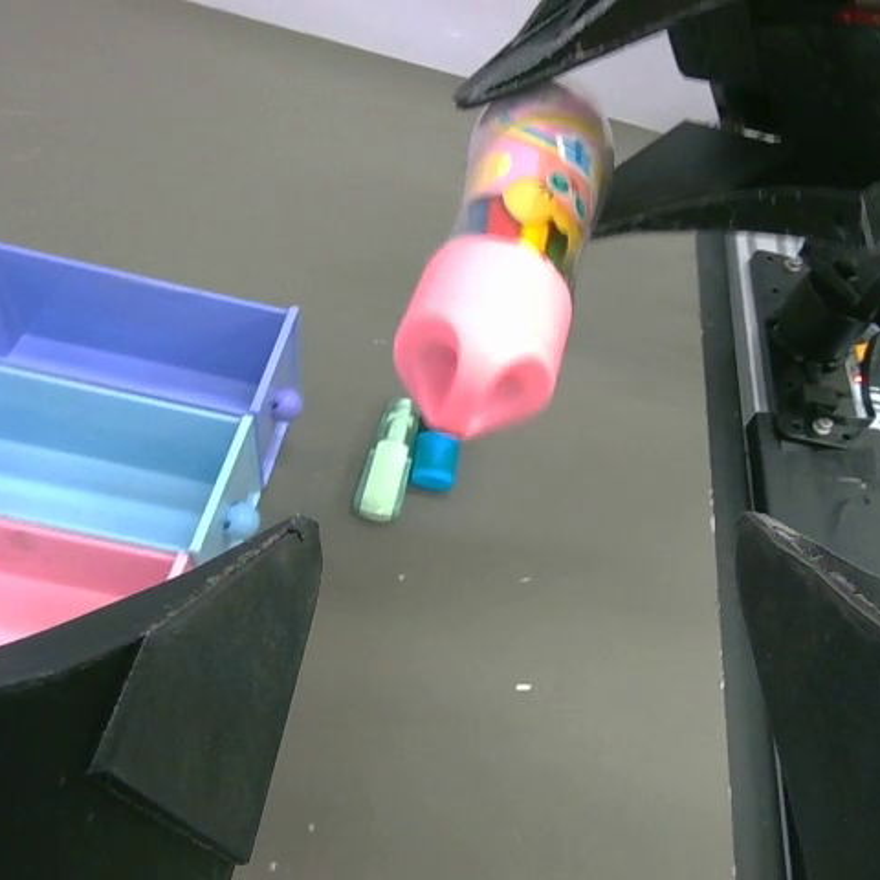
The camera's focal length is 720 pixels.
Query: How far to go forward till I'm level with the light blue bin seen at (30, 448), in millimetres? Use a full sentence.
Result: To be level with the light blue bin seen at (30, 448), the gripper must still advance 164 millimetres.
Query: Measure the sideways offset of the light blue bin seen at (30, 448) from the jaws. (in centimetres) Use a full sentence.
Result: The sideways correction needed to align the end effector with the light blue bin seen at (30, 448) is 27.1 centimetres to the left.
